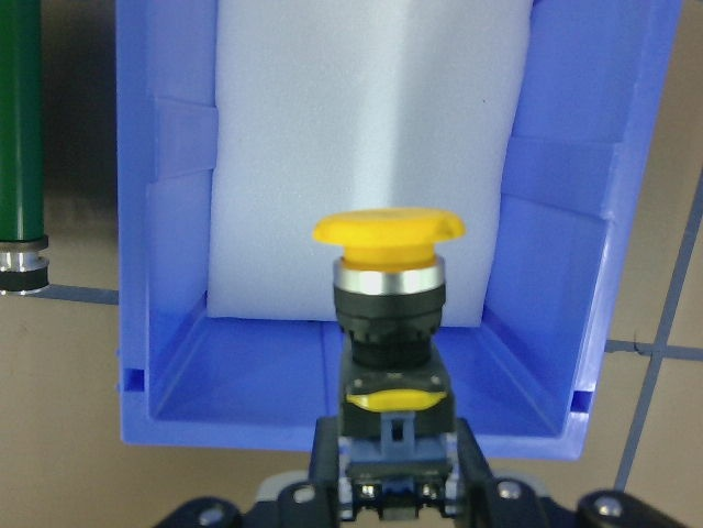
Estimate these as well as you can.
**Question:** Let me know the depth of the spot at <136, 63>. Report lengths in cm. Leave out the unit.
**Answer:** 18.0

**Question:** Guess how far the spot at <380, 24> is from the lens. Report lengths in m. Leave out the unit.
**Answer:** 0.283

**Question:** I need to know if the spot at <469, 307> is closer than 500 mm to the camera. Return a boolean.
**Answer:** true

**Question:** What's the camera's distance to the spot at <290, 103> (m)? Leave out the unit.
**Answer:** 0.290

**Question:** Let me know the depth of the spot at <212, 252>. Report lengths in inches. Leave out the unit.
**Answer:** 12.1

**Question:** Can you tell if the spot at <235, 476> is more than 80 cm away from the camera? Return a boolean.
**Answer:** false

